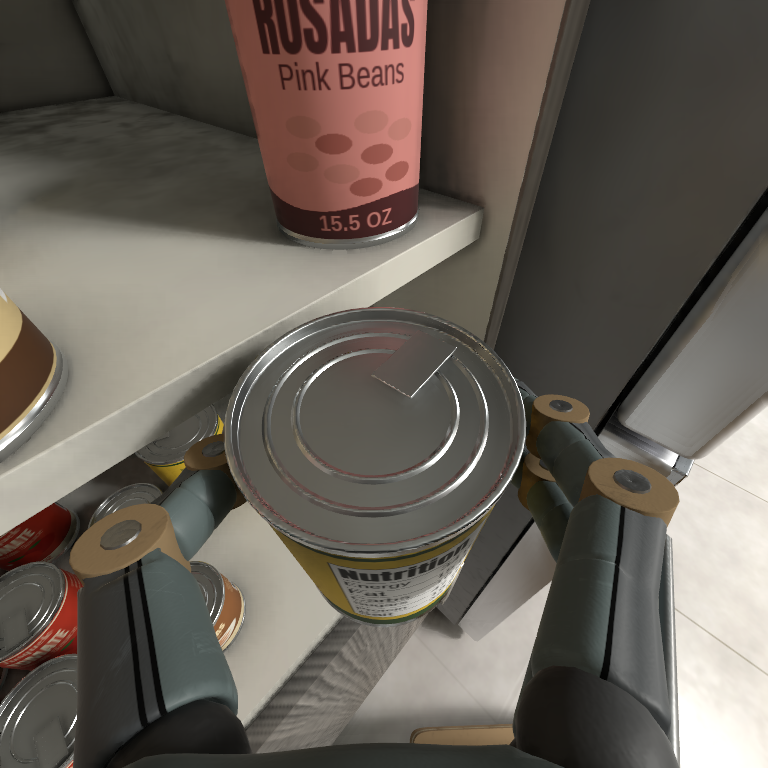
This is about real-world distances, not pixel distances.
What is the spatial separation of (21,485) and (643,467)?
152mm

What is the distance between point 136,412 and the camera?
109 millimetres

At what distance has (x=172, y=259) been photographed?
6.54 inches

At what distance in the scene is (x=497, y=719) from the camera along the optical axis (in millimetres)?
935

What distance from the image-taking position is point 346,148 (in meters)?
0.139

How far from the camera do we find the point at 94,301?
144mm

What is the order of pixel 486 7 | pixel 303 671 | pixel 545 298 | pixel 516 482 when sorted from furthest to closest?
pixel 303 671 > pixel 545 298 > pixel 486 7 > pixel 516 482

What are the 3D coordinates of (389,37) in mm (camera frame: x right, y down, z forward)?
(2, -118, 121)

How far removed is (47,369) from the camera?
10.7 centimetres

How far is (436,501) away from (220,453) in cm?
5.7

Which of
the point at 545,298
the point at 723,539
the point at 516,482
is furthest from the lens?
the point at 723,539

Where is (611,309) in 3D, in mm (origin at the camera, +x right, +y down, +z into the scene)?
(161, -53, 252)

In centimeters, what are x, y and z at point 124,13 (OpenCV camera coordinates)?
(-25.1, -35.8, 34.4)

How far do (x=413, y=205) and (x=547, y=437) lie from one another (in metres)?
0.137

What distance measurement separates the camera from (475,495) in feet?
0.259

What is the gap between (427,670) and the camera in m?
1.006

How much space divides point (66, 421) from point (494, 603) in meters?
0.828

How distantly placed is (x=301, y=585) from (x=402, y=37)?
0.396 m

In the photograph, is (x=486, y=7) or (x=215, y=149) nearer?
(x=486, y=7)

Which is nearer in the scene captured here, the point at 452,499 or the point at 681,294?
the point at 452,499

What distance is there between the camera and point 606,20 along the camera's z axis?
0.582 ft

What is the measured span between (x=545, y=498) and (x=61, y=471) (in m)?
0.135
